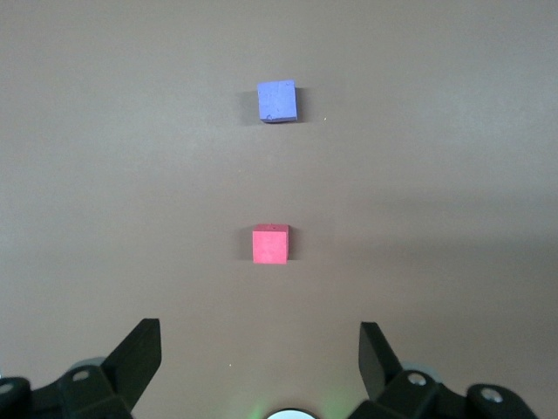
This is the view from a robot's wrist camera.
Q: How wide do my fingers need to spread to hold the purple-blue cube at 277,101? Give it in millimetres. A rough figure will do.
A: About 63 mm
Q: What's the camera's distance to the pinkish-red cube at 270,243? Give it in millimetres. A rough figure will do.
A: About 596 mm
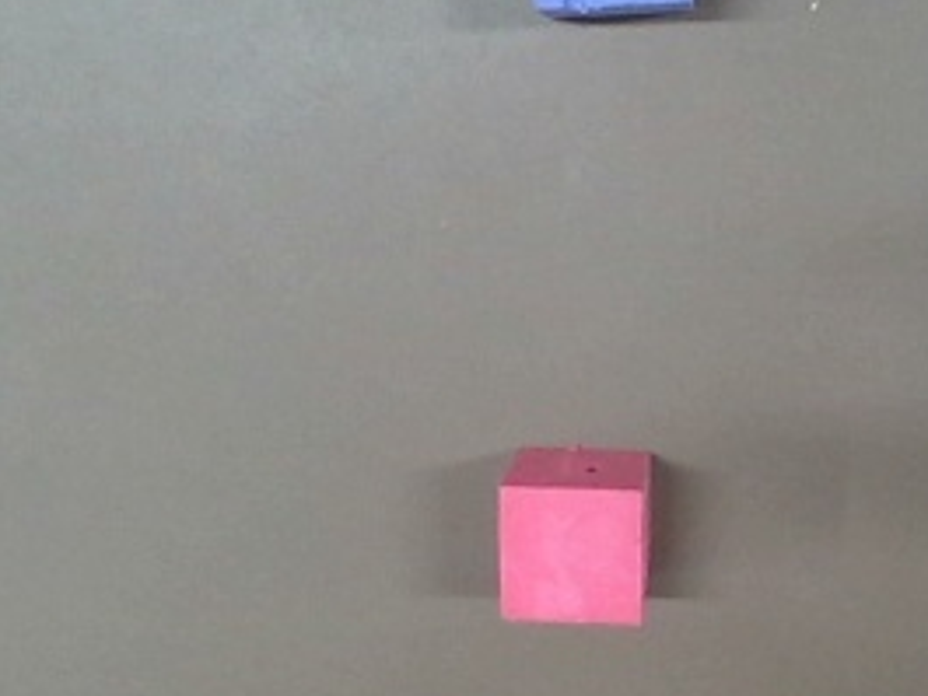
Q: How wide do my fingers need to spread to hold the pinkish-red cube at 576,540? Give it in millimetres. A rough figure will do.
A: About 64 mm
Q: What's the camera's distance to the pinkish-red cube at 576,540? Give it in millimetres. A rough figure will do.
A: About 561 mm
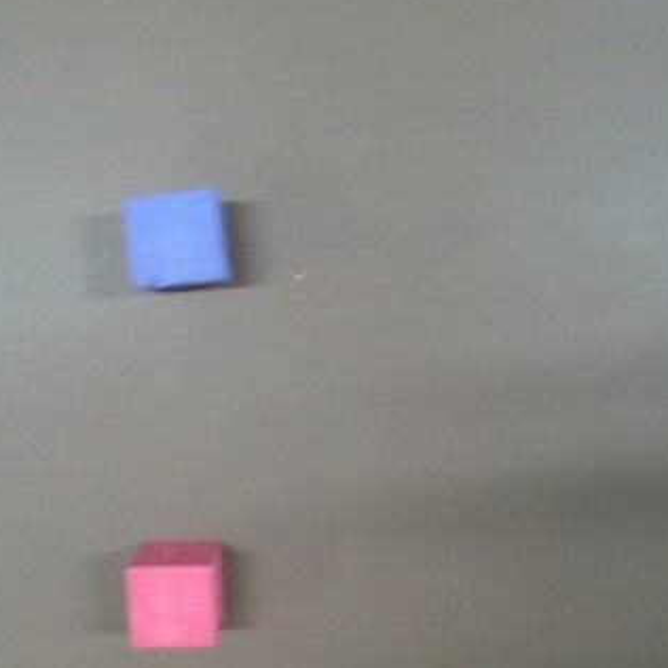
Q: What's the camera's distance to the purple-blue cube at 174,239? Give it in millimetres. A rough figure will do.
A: About 532 mm
